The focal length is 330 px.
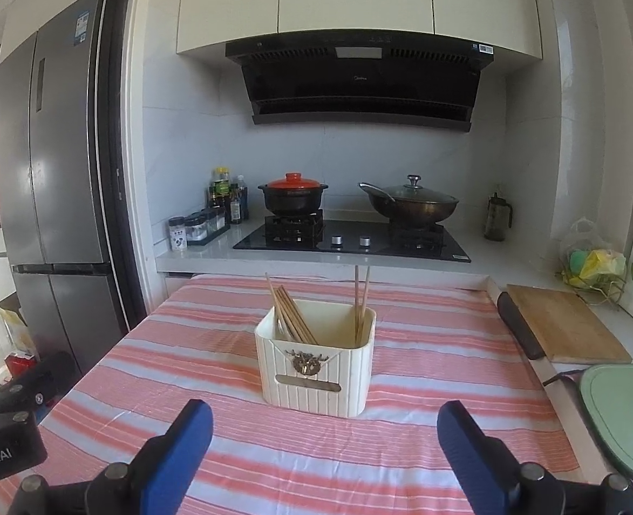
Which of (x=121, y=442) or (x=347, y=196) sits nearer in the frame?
(x=121, y=442)

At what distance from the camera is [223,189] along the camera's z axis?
52.79 inches

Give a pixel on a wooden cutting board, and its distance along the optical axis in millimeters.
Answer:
(564, 323), 536 millimeters

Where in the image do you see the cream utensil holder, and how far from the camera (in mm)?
[315, 362], 416 mm

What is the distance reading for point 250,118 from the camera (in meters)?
1.376

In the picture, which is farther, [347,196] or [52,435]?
[347,196]

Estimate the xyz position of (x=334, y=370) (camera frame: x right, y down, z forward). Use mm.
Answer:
(24, 147, 415)

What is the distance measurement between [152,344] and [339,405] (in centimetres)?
41.8

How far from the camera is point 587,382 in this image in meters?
0.364

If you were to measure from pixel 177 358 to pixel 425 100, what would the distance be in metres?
1.174

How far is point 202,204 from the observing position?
130.9cm

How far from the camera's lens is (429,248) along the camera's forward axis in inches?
41.04

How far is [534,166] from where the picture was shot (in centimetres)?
94.3

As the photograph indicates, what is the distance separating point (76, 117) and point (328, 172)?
3.383ft

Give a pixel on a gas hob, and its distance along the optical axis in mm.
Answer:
(351, 244), 1058 mm

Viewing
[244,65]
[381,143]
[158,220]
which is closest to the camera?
[158,220]

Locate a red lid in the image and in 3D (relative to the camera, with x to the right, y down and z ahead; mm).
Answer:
(293, 181), at (-79, -266, 1140)

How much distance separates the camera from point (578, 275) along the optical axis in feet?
2.361

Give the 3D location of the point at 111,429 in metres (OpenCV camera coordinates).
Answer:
(-0.320, 0.250, 0.387)

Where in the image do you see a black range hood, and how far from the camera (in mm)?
[359,84], 1120 mm

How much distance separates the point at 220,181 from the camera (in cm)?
133.8

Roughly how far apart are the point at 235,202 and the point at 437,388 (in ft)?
3.743

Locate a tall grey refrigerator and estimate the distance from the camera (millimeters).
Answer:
(54,195), 936 millimeters
